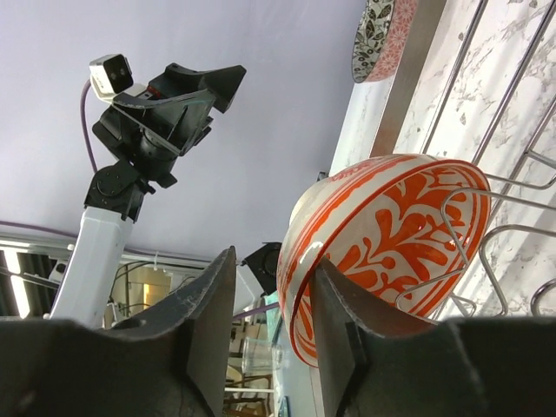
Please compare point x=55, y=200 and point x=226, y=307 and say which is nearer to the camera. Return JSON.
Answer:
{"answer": "point x=226, y=307"}
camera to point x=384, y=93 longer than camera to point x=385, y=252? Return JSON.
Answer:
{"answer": true}
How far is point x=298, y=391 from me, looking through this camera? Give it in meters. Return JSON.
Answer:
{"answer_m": 0.683}
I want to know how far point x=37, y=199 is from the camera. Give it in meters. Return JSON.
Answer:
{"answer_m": 0.763}
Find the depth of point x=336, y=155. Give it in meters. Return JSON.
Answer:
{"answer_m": 0.664}
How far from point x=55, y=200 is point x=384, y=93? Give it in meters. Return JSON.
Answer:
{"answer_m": 0.731}
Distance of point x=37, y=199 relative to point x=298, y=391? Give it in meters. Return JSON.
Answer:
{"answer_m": 0.709}
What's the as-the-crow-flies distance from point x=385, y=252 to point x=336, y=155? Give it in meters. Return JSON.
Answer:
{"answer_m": 0.501}
